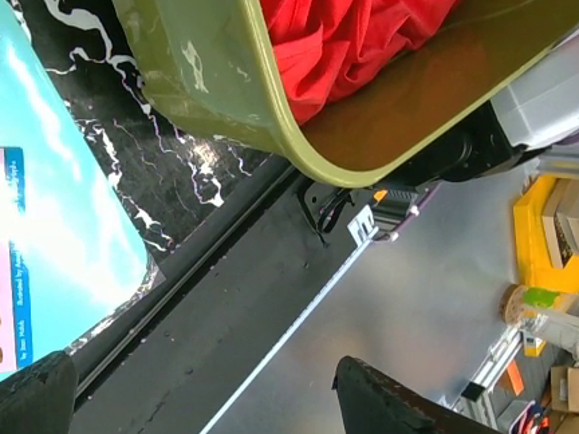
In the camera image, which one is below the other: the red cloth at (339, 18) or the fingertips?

The fingertips.

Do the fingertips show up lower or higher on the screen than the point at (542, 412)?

Higher.

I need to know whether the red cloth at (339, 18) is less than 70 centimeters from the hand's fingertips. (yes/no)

Yes.

